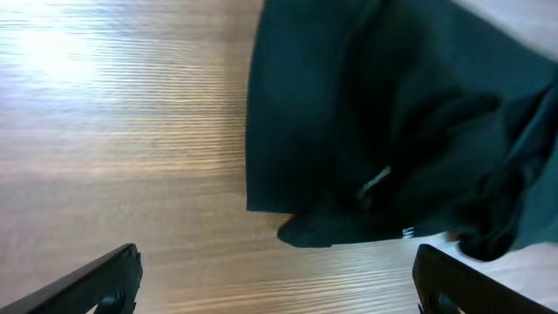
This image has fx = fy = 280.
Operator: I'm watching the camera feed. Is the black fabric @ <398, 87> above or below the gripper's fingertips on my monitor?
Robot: Above.
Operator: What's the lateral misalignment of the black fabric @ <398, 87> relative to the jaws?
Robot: 8.2 cm right.
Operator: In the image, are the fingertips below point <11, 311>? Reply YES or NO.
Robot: NO.
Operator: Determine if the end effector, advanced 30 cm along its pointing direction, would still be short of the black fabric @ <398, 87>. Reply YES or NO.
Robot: NO.
